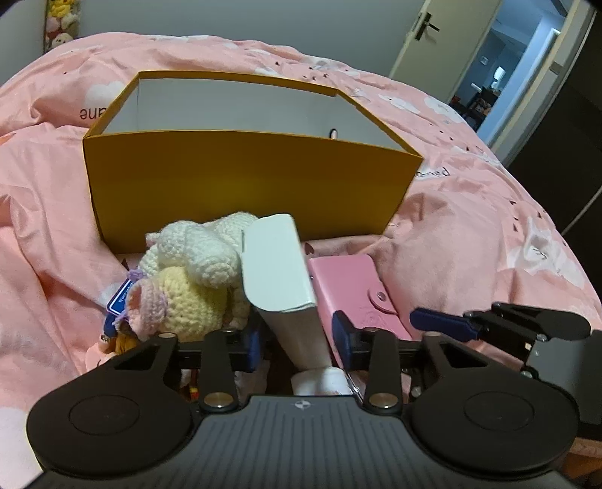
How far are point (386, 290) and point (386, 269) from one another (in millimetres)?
21

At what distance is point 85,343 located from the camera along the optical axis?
161 millimetres

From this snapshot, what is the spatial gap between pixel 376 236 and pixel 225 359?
0.24 meters

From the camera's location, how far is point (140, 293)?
0.439ft

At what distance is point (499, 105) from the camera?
239.3 centimetres

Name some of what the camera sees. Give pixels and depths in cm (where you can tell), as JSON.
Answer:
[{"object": "crocheted toy", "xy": [188, 278], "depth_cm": 14.8}, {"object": "white carton", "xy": [278, 271], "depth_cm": 12.7}, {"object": "open orange box", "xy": [245, 181], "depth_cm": 21.8}, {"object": "doorway", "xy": [500, 68], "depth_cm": 306.4}, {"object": "pink wallet", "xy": [349, 286], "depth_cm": 25.1}, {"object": "small printed cup", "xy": [319, 380]}]

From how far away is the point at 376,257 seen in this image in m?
0.28

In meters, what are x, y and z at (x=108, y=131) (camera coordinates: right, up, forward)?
(-0.174, 0.107, 0.191)

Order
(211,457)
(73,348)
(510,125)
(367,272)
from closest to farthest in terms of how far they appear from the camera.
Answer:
1. (211,457)
2. (73,348)
3. (367,272)
4. (510,125)

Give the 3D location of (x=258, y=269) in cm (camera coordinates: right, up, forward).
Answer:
(-2.0, -0.8, 12.9)

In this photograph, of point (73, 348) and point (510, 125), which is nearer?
point (73, 348)

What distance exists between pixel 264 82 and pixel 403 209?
25.6 centimetres

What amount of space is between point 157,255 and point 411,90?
119.6 centimetres

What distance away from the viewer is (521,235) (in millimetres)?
331

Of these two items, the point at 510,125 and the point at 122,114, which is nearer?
the point at 122,114

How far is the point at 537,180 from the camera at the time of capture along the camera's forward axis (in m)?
1.45

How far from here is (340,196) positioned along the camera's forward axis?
25.8 centimetres

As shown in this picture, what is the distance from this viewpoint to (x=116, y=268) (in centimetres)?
19.6
